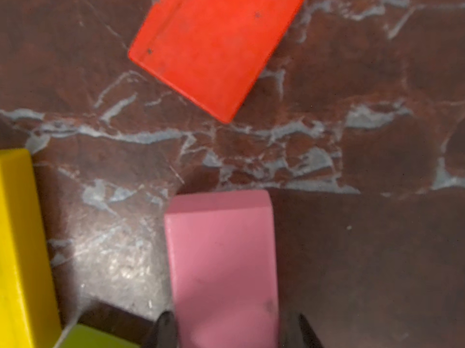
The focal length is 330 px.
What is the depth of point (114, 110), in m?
0.097
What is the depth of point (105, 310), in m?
0.108
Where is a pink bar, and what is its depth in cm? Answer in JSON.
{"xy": [218, 226], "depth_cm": 8.6}
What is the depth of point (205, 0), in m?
0.077
